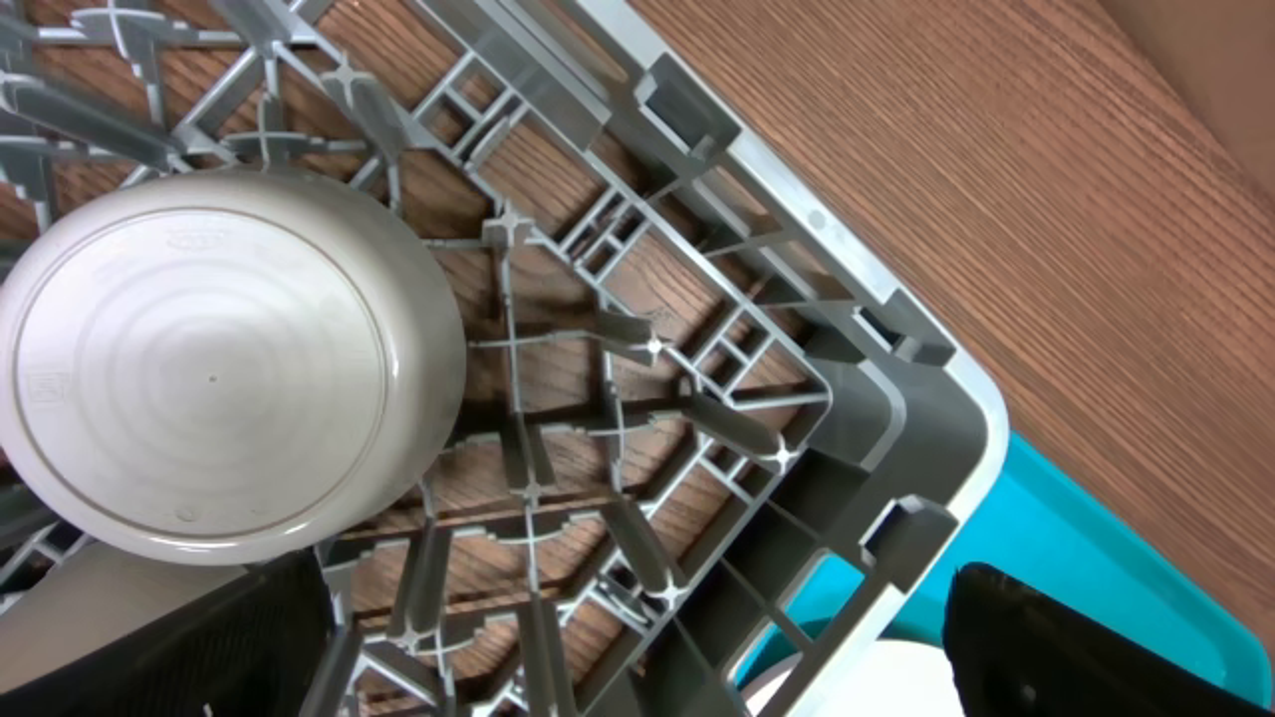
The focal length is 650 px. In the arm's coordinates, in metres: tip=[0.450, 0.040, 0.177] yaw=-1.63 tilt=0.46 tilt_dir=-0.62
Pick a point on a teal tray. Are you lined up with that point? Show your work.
Teal tray: at (1042, 530)
Spot straight below the gripper: (540, 431)
Offset right in the image ≈ 0.266 m
Offset up in the image ≈ -0.070 m
Image right, in the arm's axes = (cos(yaw), sin(yaw)) = (cos(-1.63), sin(-1.63)) = (-0.059, -0.998)
Image up, in the arm's axes = (-sin(yaw), cos(yaw)) = (0.998, -0.059)
Move = offset right × image right + offset up × image up = 0.266 × (-0.059, -0.998) + (-0.070) × (0.998, -0.059) = (-0.086, -0.261) m
Goal = tip + move = (0.450, 0.040) + (-0.086, -0.261) = (0.364, -0.221) m
Length of the move = √((-0.086)² + (-0.261)²) = 0.275 m
Lined up (within 0.02 m)? 0.275 ≥ 0.02, so no
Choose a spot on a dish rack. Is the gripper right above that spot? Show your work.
Dish rack: at (811, 405)
Spot straight below the gripper: (540, 431)
Offset right in the image ≈ 0.123 m
Offset up in the image ≈ 0.000 m
Image right, in the arm's axes = (cos(yaw), sin(yaw)) = (cos(-1.63), sin(-1.63)) = (-0.059, -0.998)
Image up, in the arm's axes = (-sin(yaw), cos(yaw)) = (0.998, -0.059)
Move = offset right × image right + offset up × image up = 0.123 × (-0.059, -0.998) + 0.000 × (0.998, -0.059) = (-0.007, -0.123) m
Goal = tip + move = (0.450, 0.040) + (-0.007, -0.123) = (0.443, -0.083) m
Length of the move = √((-0.007)² + (-0.123)²) = 0.123 m
Lined up (within 0.02 m)? 0.123 ≥ 0.02, so no
